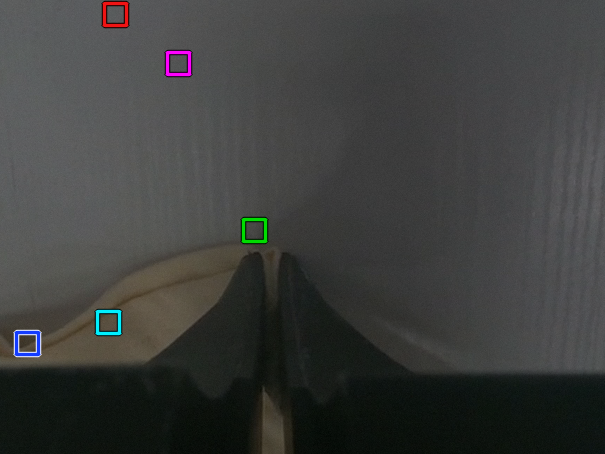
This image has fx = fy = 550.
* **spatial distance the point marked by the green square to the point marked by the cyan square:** 2 inches
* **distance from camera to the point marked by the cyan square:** 7 inches
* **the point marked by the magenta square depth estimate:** 6 inches
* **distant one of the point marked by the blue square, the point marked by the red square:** the point marked by the blue square
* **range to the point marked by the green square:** 6 inches
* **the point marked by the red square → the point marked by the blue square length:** 5 inches
